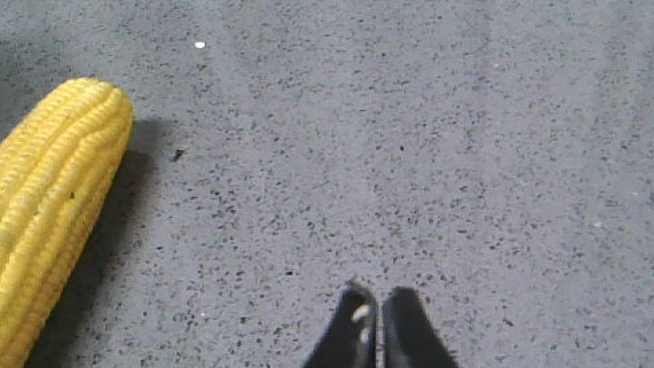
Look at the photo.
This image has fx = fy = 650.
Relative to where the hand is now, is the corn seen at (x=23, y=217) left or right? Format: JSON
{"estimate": "left"}
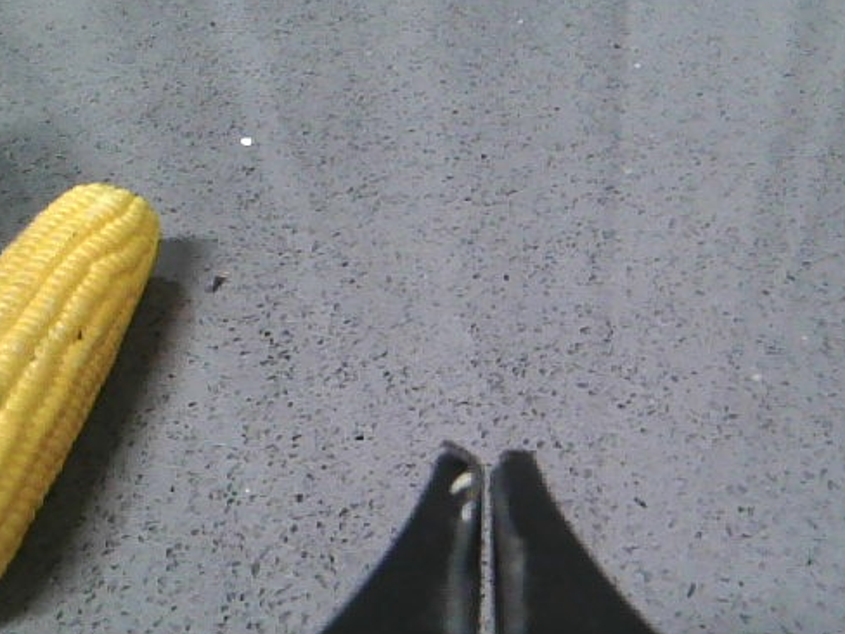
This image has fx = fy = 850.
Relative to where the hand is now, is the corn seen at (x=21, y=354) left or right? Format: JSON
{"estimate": "left"}
